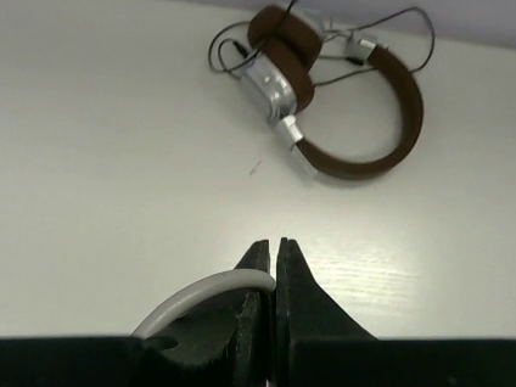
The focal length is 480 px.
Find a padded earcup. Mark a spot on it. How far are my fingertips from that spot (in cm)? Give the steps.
Where the fingertips would meet: pixel (276, 250), depth ≈ 14.9 cm
Padded earcup: pixel (295, 32), depth ≈ 44.5 cm
Forward = object depth - fingertip depth = 44.5 - 14.9 = 29.6 cm
Right of the fingertips ≈ 0.7 cm
Down from the fingertips ≈ -16.4 cm
Distance = sqrt(forward^2 + right^2 + down^2) = sqrt(29.6^2 + 0.7^2 + (-16.4)^2) = 33.8 cm
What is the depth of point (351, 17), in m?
0.537
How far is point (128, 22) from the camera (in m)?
0.511
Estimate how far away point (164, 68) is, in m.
0.497
